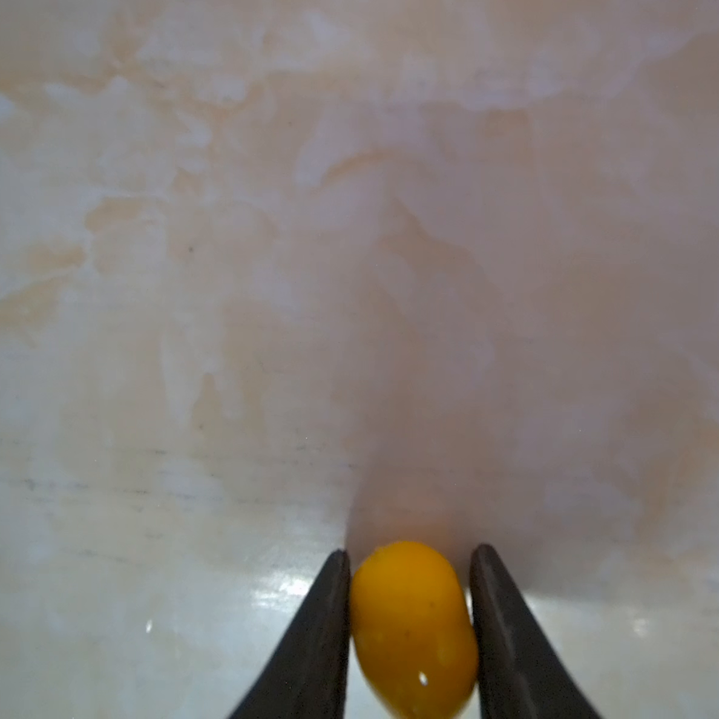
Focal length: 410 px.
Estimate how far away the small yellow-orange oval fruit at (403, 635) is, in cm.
8.1
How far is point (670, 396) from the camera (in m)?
0.089
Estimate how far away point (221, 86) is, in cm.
8.9
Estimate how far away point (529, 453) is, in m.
0.093
